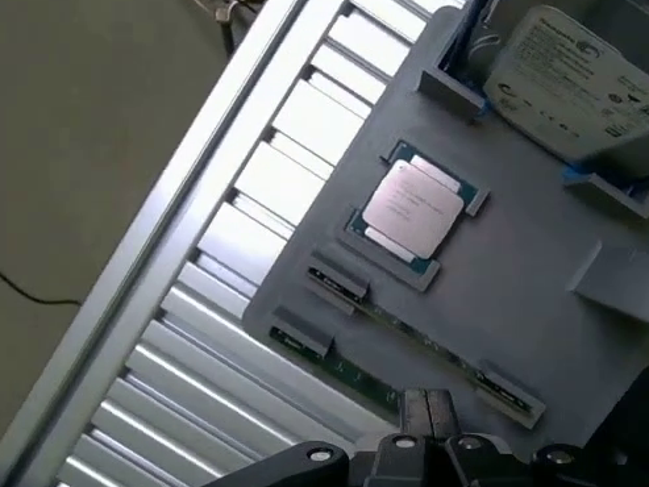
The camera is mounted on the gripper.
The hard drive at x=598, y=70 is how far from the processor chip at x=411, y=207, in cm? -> 11.8 cm
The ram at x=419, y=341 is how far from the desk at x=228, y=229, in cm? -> 12.2 cm
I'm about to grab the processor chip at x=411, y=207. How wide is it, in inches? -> 1.7 in
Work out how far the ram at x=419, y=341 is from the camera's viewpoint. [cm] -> 27.2 cm
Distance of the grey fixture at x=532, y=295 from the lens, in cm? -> 28.2 cm
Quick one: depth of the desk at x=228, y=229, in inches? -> 11.4 in
